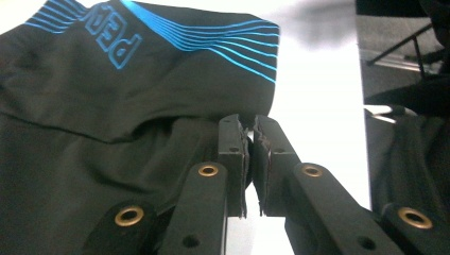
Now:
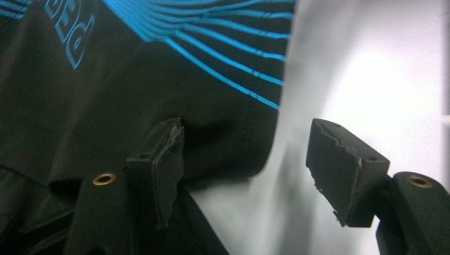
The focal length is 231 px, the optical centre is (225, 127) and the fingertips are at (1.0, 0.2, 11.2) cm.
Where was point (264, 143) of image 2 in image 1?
[269, 101]
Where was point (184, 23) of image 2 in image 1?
[215, 39]
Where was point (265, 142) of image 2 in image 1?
[269, 101]
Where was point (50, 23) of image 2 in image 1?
[91, 38]
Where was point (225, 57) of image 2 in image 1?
[246, 56]
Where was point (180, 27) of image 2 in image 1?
[213, 41]
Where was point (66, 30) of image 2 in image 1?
[108, 43]
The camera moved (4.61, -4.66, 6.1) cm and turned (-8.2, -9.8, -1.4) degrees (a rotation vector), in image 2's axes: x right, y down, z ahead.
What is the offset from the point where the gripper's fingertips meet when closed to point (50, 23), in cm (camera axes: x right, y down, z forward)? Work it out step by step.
Same point in image 1: (91, 38)
Lens distortion: small
Corrected for the turn = (91, 38) rotated by (8.2, 9.8, 1.4) degrees = (135, 4)
Shift in x = 135 - 50 = 85 px
Pixels from centre = 135 - 225 = -90 px
Depth = (focal length * move right - pixels from centre * move ahead) / shift = (231 * 4.61 - (-90) * 6.1) / 85 = (1064.91 - (-549)) / 85 = 1613.91 / 85 = 19.0 cm
Right of the camera: about -14.6 cm
Down from the camera: about -8.6 cm
Offset = (right, down, depth) - fingertips = (-14.6, -8.6, 19.0) - (1.0, 0.2, 11.2) = (-15.6, -8.8, 7.8) cm
Between the fingers? no
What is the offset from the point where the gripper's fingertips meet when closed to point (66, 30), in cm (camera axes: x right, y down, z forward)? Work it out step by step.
Same point in image 1: (108, 43)
Lens distortion: small
Corrected for the turn = (108, 43) rotated by (8.2, 9.8, 1.4) degrees = (151, 8)
Shift in x = 151 - 66 = 85 px
Pixels from centre = 151 - 225 = -74 px
Depth = (focal length * move right - pixels from centre * move ahead) / shift = (231 * 4.61 - (-74) * 6.1) / 85 = (1064.91 - (-451.4)) / 85 = 1516.31 / 85 = 17.8 cm
Right of the camera: about -12.4 cm
Down from the camera: about -7.6 cm
Offset = (right, down, depth) - fingertips = (-12.4, -7.6, 17.8) - (1.0, 0.2, 11.2) = (-13.4, -7.8, 6.6) cm
Between the fingers? no
